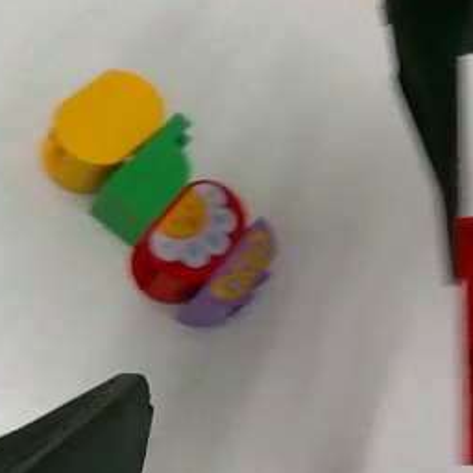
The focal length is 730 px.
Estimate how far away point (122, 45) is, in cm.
41.5
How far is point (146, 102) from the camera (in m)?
0.374
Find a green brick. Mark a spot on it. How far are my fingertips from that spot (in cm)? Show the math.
Where the fingertips would meet: pixel (318, 393), depth ≈ 14.9 cm
Green brick: pixel (146, 183), depth ≈ 35.8 cm
Ahead = object depth - fingertip depth = 35.8 - 14.9 = 20.9 cm
Right of the fingertips ≈ -9.2 cm
Down from the fingertips ≈ -8.0 cm
Total distance = √(ahead² + right² + down²) = √(20.9² + (-9.2)² + (-8.0)²) = 24.2 cm
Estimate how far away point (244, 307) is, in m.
0.402
